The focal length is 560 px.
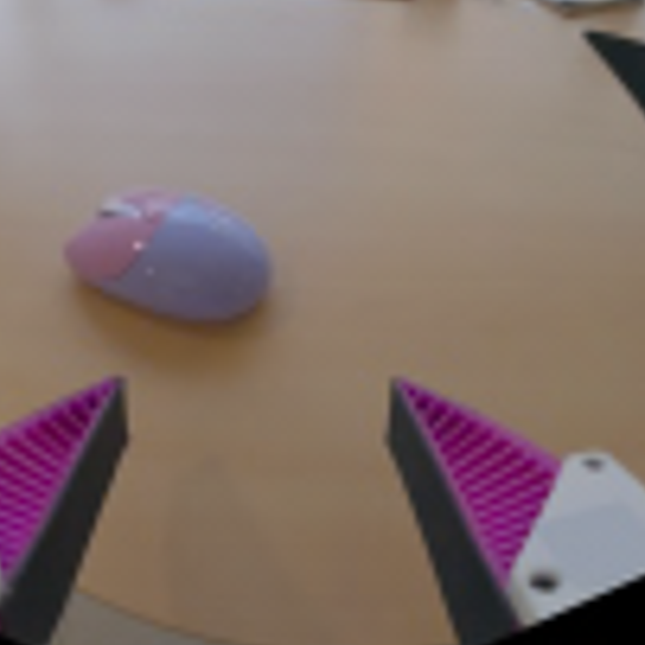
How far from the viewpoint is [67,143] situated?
0.325m

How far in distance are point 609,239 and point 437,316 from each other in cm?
14.4

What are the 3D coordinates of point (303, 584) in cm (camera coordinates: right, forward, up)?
(-0.4, 19.3, -10.0)

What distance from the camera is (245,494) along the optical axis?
21.3 cm

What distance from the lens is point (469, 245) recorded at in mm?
309

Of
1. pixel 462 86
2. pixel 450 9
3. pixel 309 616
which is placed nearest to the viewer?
pixel 309 616

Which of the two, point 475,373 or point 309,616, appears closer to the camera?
point 309,616

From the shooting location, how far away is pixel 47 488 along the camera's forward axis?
104 mm

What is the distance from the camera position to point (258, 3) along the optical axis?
486 millimetres

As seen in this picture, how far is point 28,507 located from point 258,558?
120mm

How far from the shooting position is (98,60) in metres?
0.392

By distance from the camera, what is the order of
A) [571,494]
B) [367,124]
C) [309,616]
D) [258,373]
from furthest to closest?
[367,124] > [258,373] > [309,616] > [571,494]

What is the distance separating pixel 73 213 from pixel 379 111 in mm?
226

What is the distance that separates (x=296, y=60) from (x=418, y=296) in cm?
24.9

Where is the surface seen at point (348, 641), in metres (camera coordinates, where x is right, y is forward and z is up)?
(0.013, 0.181, -0.121)

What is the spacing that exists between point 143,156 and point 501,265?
0.225m

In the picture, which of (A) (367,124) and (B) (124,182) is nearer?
(B) (124,182)

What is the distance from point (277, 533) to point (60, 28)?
1.537 ft

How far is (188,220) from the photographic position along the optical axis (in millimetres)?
245

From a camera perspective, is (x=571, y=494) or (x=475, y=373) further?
(x=475, y=373)

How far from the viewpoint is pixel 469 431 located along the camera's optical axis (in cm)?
13.6

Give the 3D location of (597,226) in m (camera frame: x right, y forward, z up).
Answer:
(0.181, 0.331, 0.052)

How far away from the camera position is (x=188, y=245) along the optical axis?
241 millimetres
